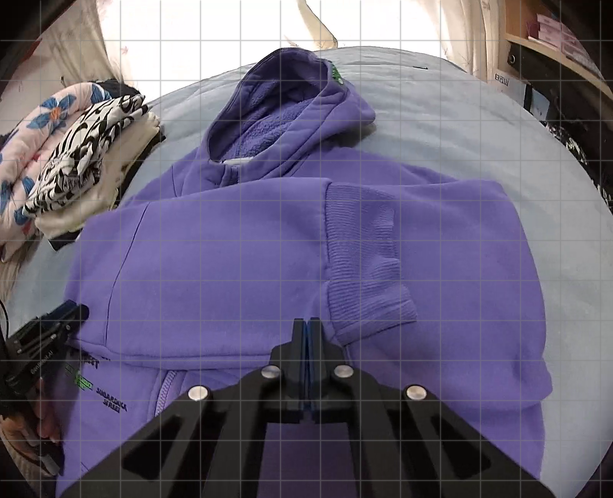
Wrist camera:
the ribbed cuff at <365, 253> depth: 141 mm.
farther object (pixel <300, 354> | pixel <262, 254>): Pixel <262, 254>.
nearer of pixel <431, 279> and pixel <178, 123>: Pixel <431, 279>.
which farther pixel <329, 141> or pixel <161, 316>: Pixel <329, 141>.
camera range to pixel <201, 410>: 54 mm.
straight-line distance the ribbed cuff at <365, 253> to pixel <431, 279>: 48 mm.
